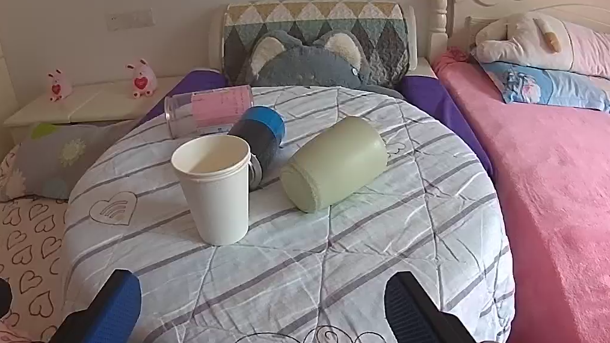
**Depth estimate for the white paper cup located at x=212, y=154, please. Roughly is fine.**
35 cm

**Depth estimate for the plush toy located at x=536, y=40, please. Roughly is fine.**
94 cm

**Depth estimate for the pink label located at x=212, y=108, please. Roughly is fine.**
54 cm

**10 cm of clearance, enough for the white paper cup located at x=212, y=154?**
yes

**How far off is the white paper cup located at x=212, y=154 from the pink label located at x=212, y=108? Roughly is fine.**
20 cm

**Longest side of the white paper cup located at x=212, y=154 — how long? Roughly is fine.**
11 cm

